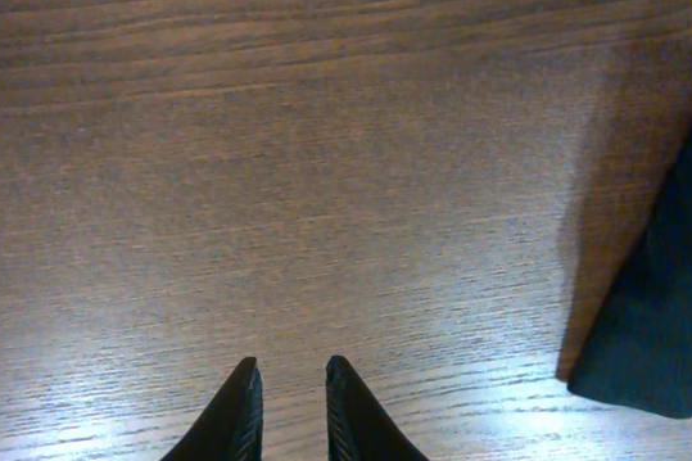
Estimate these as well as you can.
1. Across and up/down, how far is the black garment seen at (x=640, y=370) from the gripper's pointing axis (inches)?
In gripper coordinates, pointing the fingers straight at the black garment seen at (x=640, y=370) calls for a shift of 6.1 in to the right and 2.6 in down.
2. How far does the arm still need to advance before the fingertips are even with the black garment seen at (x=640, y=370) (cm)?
Around 6.8 cm forward.
